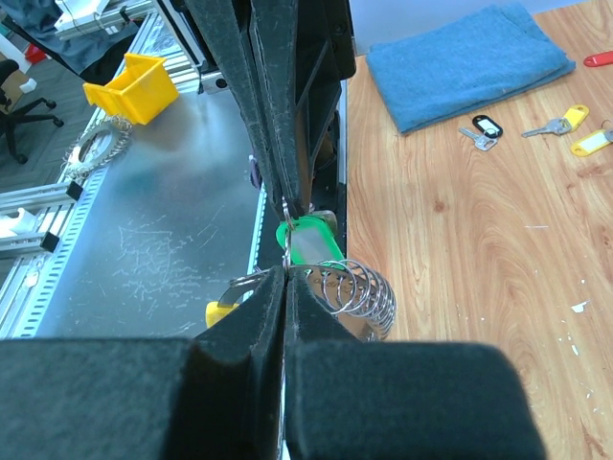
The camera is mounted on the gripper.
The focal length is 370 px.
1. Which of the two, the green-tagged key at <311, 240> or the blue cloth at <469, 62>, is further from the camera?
The blue cloth.
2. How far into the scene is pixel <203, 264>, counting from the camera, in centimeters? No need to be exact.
The depth is 52 cm.
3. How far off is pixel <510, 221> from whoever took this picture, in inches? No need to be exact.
Looks like 16 in.
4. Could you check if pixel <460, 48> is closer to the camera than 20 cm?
no
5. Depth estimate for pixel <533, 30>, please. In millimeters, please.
530 mm from the camera.
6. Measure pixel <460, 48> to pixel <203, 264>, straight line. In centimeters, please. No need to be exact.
Roughly 51 cm in a straight line.
